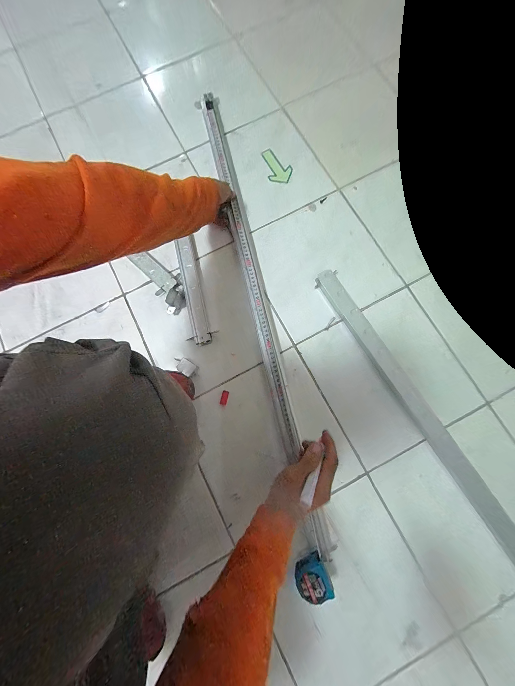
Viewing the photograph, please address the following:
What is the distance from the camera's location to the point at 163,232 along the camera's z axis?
330mm

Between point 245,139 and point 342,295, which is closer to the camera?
point 342,295

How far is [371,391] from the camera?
18.49 inches

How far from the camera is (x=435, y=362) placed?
0.488 meters

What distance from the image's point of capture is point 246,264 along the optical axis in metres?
0.513

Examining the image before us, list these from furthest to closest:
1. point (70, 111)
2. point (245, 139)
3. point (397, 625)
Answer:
point (70, 111)
point (245, 139)
point (397, 625)

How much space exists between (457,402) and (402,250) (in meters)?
0.367

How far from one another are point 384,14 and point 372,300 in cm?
70.0

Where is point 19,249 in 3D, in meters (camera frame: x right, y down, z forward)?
(-0.185, -0.073, 0.170)

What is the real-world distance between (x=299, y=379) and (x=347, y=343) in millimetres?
135

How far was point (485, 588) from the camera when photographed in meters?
0.409

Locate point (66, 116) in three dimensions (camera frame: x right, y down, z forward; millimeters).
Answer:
(-594, -705, 678)

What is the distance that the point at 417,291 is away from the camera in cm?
51.1

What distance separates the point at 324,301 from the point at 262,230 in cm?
23.7

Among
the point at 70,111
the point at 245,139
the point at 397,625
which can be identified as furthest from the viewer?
the point at 70,111

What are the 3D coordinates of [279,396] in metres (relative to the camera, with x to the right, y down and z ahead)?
(0.047, 0.112, 0.456)

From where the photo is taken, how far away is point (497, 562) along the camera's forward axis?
417 mm

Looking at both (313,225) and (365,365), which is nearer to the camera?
(365,365)

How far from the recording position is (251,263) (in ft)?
1.672

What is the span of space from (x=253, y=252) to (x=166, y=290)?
0.223 metres

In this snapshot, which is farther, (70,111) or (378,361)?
(70,111)

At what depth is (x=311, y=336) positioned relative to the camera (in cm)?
49.9

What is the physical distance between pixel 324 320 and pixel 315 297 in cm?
5.9
